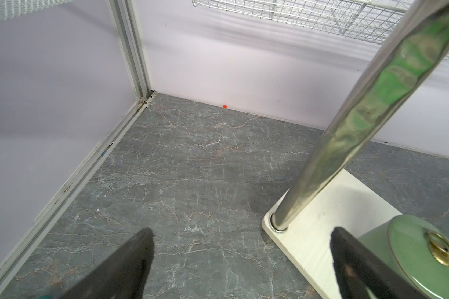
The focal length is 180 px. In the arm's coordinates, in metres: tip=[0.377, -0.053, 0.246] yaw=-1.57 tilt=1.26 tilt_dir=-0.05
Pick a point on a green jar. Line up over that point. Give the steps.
Green jar: pixel (430, 258)
Where the gripper would land: (213, 295)
Offset right in the picture ≈ 0.204 m
Offset up in the picture ≈ 0.015 m
Picture right, in the arm's axes = (cos(yaw), sin(yaw)) = (cos(-1.57), sin(-1.57)) = (0.001, -1.000)
Picture up, in the arm's axes = (-sin(yaw), cos(yaw)) = (1.000, 0.001)
Move = offset right × picture right + offset up × picture up = 0.204 × (0.001, -1.000) + 0.015 × (1.000, 0.001) = (0.015, -0.204) m
Target = tip + move = (0.377, -0.053) + (0.015, -0.204) = (0.392, -0.257) m
Length of the move = √(0.015² + (-0.204)²) = 0.205 m
Lined up before moving (within 0.02 m)? 0.205 ≥ 0.02, so no
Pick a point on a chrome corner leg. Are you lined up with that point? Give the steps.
Chrome corner leg: pixel (369, 117)
Where the gripper would land: (213, 295)
Offset right in the picture ≈ 0.082 m
Offset up in the picture ≈ 0.062 m
Picture right, in the arm's axes = (cos(yaw), sin(yaw)) = (cos(-1.57), sin(-1.57)) = (0.001, -1.000)
Picture up, in the arm's axes = (-sin(yaw), cos(yaw)) = (1.000, 0.001)
Move = offset right × picture right + offset up × picture up = 0.082 × (0.001, -1.000) + 0.062 × (1.000, 0.001) = (0.062, -0.082) m
Target = tip + move = (0.377, -0.053) + (0.062, -0.082) = (0.439, -0.135) m
Length of the move = √(0.062² + (-0.082)²) = 0.103 m
Lined up (within 0.02 m)? 0.103 ≥ 0.02, so no
